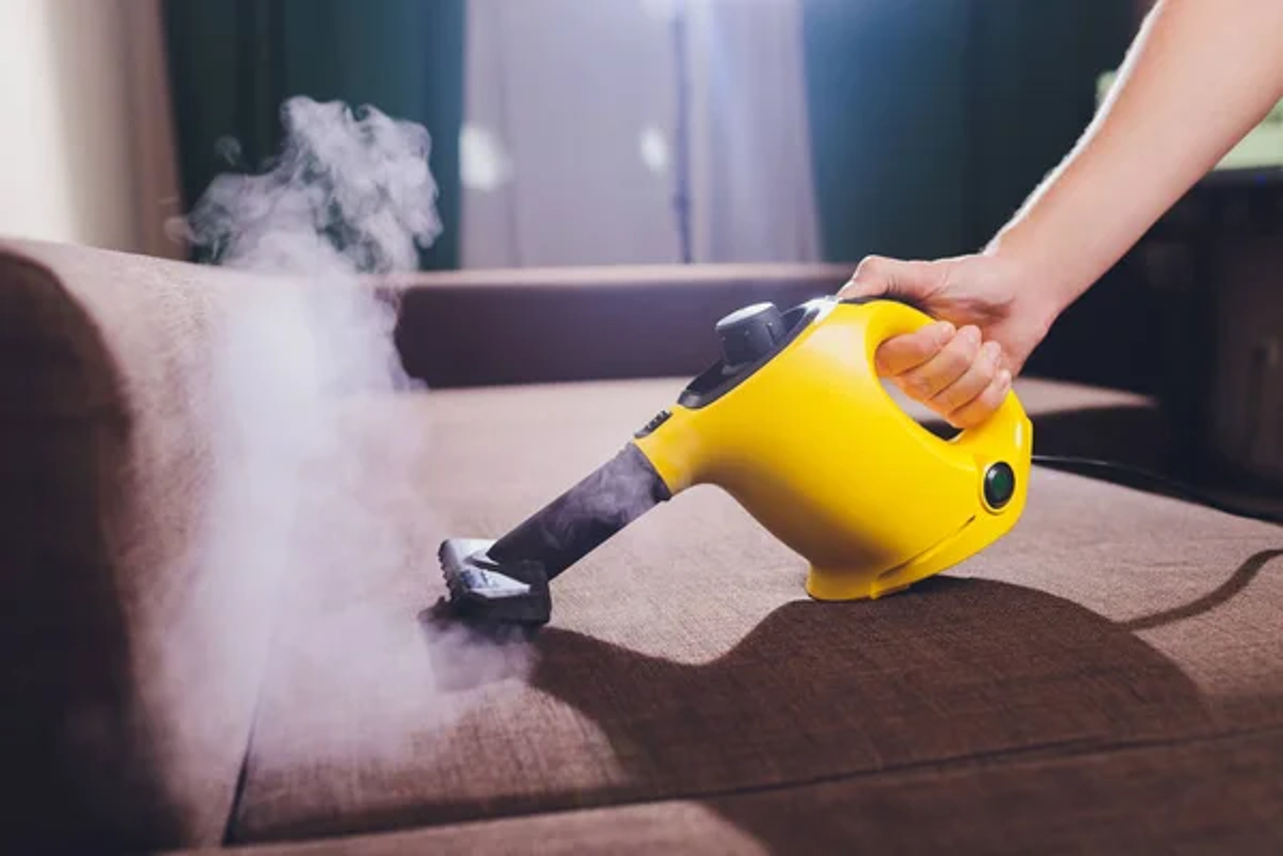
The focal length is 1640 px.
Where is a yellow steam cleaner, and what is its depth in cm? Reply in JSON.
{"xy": [781, 469], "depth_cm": 105.4}
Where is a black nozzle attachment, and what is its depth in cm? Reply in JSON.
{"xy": [548, 544], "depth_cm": 106.5}
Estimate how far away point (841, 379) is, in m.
1.05
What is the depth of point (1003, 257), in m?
1.20
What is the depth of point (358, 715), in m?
0.94
